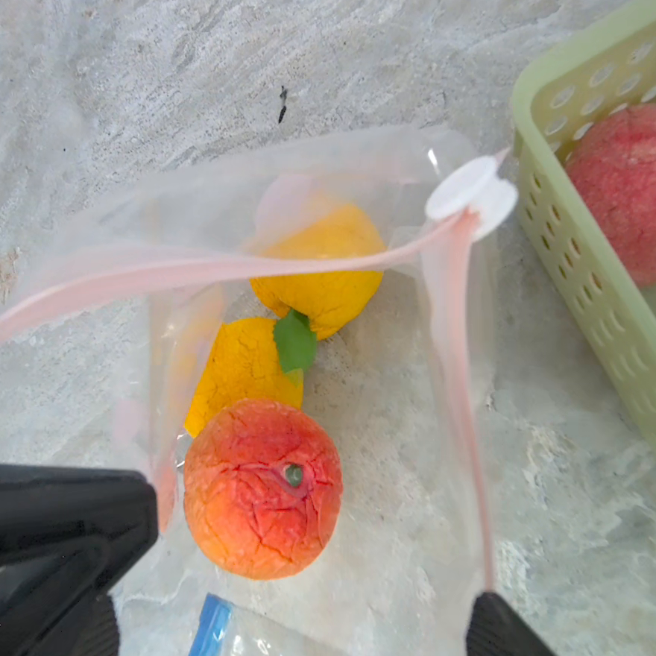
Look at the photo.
Operator: Edge to edge, how wide is the peach in millimetres?
Robot: 59 mm.
